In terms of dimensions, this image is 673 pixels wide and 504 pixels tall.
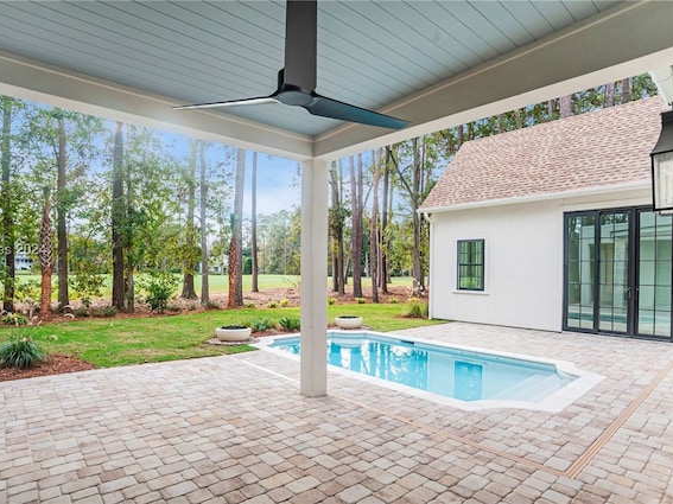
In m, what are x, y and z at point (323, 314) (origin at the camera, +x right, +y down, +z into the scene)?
(-0.15, 0.73, 4.75)

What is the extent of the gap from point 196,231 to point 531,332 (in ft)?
31.5

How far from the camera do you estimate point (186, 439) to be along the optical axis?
357 centimetres

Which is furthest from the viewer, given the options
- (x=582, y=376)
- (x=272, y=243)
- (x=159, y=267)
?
(x=272, y=243)

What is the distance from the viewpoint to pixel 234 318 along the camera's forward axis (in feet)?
36.4

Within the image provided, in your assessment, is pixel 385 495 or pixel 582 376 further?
pixel 582 376

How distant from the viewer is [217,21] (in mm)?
2463

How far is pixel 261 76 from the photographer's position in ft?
10.5

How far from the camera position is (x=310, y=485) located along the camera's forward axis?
2818 mm

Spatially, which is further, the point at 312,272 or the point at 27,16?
the point at 312,272

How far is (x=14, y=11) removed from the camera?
92.3 inches

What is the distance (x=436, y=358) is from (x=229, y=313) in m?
6.72

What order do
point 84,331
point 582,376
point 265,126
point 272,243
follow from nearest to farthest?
point 265,126 → point 582,376 → point 84,331 → point 272,243

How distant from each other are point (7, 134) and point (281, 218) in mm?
8957

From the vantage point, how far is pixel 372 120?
9.00 ft

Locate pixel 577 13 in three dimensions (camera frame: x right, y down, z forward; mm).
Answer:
(1393, -1381, 2389)

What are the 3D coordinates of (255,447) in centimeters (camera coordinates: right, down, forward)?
(-67, 162, 340)

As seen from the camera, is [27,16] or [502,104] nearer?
[27,16]

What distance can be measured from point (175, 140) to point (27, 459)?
10.7 metres

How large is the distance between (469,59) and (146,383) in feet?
16.9

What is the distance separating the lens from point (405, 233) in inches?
695

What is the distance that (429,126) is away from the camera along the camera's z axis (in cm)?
352

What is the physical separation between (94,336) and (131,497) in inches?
268
